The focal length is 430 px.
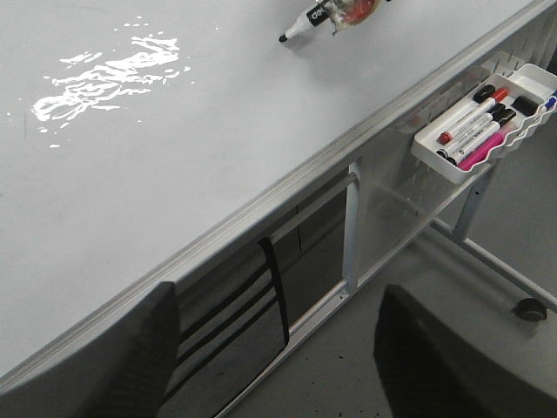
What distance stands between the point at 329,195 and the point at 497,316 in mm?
861

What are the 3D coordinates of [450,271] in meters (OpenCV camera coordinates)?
(0.478, 0.222, 1.205)

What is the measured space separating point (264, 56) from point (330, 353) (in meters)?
0.91

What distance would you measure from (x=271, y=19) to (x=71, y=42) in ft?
0.47

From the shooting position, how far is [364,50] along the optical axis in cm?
38.2

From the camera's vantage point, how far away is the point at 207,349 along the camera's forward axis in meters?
0.47

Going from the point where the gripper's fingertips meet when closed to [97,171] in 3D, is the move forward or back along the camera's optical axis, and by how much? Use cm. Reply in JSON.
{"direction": "forward", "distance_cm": 16.8}

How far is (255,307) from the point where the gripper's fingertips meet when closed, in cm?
39.7

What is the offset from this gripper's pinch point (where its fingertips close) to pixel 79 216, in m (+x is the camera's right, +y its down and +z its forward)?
(-0.129, -0.017, 0.165)

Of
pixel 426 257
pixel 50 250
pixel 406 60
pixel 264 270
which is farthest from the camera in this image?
pixel 426 257

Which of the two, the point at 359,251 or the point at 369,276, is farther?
the point at 369,276

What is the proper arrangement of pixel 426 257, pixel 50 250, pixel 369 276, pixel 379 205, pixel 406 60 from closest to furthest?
pixel 50 250
pixel 406 60
pixel 379 205
pixel 369 276
pixel 426 257

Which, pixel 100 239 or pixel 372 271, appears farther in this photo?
pixel 372 271

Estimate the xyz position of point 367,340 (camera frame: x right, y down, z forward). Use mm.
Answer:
(225, 376, 1096)

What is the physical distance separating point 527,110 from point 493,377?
2.099ft

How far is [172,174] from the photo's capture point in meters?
0.31

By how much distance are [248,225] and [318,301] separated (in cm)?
39.2

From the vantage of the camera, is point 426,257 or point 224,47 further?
point 426,257

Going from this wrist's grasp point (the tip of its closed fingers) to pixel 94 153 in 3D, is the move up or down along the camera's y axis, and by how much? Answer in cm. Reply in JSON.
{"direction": "up", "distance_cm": 5.8}

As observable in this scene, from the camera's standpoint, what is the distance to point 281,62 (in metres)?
0.34

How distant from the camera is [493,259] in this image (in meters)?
1.13

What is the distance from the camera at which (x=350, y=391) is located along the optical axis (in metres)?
1.02

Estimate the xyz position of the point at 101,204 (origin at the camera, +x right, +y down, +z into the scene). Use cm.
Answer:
(-11.8, 0.8, 28.7)

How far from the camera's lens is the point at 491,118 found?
0.59m

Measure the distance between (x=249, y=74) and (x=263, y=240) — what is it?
0.19m

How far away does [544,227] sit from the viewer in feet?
4.17

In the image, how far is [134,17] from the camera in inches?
11.25
